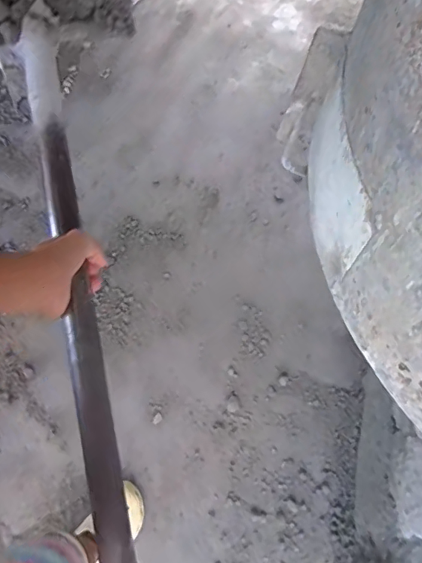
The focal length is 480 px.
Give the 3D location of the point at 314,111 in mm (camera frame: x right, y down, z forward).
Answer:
(221, -367, 1030)

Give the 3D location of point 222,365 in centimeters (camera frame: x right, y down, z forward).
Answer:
(2.7, 22.9, 133.8)

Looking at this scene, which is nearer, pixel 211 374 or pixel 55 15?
pixel 55 15

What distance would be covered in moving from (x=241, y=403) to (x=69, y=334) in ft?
2.997

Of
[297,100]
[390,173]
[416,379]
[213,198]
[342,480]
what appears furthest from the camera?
[213,198]

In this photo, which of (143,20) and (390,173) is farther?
(143,20)

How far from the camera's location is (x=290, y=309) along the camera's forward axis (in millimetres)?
1393

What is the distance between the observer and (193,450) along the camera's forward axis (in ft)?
4.106

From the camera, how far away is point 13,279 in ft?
1.291

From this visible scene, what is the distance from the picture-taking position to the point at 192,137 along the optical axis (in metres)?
1.765

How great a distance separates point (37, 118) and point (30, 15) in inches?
4.90

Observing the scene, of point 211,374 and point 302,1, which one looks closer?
point 211,374

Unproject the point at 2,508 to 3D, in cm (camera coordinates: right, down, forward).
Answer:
(-51.7, 55.8, 117.8)

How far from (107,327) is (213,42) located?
1389 millimetres

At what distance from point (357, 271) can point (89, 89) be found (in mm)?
1623

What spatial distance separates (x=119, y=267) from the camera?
1432 millimetres

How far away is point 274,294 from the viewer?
1.412m

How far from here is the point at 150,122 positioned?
1.783m

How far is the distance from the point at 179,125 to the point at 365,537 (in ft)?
4.646

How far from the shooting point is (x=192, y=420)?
1.282 meters

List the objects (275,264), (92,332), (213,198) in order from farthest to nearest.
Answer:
(213,198)
(275,264)
(92,332)

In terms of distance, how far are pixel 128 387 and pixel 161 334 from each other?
0.175 m

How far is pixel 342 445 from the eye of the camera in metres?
1.288
